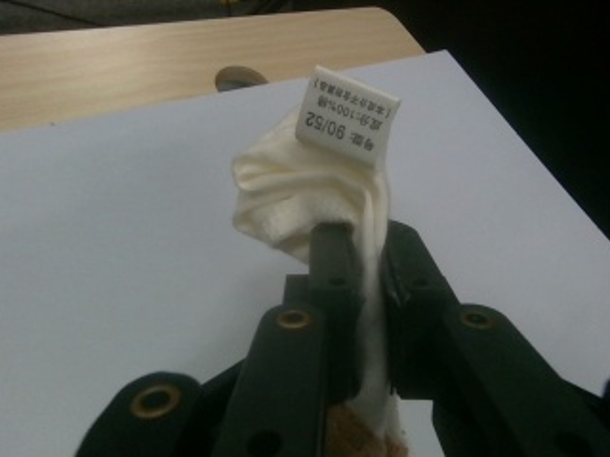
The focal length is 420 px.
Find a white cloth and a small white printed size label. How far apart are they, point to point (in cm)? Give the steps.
White cloth: pixel (305, 187), depth ≈ 11.2 cm
Small white printed size label: pixel (347, 111), depth ≈ 10.2 cm
Gap across the image ≈ 2.1 cm
Depth gap = 11.2 - 10.2 = 1.0 cm
Total distance = sqrt(gap across the image^2 + depth gap^2) = sqrt(2.1^2 + 1.0^2) = 2.3 cm
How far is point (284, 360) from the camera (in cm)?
6.1
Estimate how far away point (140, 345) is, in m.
0.214
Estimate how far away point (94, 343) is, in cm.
20.7
